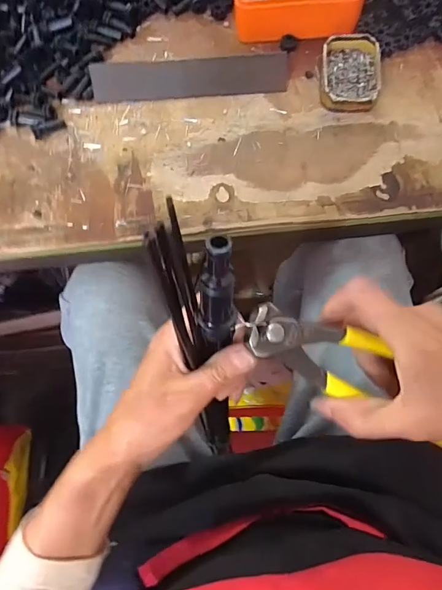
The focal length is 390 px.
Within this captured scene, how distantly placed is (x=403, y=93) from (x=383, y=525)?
0.45 m

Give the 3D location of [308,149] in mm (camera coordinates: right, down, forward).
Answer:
(94, -157, 421)

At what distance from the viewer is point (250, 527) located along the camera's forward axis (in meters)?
0.41

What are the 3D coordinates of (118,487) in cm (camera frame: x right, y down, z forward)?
(-7.4, 13.9, 28.2)

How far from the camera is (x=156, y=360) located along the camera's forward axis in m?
0.25

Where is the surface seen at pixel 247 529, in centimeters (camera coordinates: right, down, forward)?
(2.7, 24.3, 40.5)

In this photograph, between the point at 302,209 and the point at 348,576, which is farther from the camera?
the point at 302,209

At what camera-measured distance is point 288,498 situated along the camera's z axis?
40.8 centimetres

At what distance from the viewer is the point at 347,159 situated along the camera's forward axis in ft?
1.37

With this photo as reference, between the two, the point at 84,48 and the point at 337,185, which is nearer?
the point at 337,185

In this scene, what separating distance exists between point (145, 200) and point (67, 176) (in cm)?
9.2

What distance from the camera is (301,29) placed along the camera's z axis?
446 millimetres

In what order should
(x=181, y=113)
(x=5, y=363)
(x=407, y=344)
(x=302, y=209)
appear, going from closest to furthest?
(x=407, y=344), (x=302, y=209), (x=181, y=113), (x=5, y=363)

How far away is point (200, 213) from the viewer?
406 millimetres

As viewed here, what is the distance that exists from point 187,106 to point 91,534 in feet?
1.40

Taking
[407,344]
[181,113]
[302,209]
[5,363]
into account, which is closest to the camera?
[407,344]

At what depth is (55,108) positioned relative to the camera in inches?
17.26

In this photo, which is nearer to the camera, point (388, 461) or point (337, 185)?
point (337, 185)

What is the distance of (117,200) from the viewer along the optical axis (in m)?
0.41

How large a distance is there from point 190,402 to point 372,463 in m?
0.32

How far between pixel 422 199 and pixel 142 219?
286mm

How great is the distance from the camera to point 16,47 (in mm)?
441

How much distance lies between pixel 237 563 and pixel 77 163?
453 millimetres
